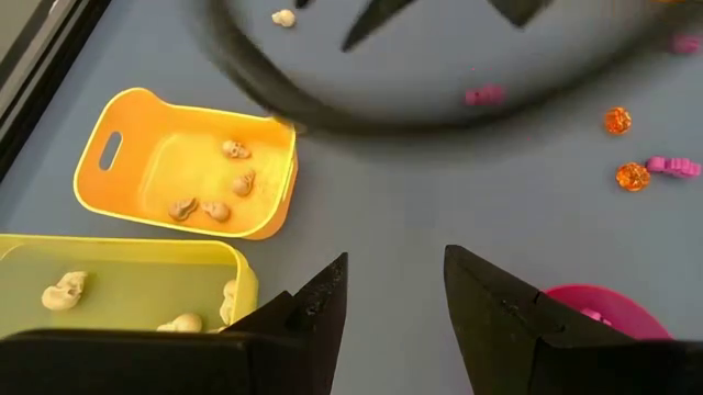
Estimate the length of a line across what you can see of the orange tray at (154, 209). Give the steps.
Real span ≈ 10.5 cm
Opposite edges: (173, 228), (200, 108)
Span in the image = √((200 - 173)² + (228 - 108)²) = 123 px
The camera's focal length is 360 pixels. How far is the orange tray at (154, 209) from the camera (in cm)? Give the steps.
Depth = focal length · real span / span in the image = 360 · 10.5 / 123 = 30.7 cm
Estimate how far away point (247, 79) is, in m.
0.347
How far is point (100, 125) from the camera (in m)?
0.270
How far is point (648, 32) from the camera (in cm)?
34.7
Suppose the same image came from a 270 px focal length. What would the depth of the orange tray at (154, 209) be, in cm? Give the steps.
Depth = focal length · real span / span in the image = 270 · 10.5 / 123 = 23.0 cm
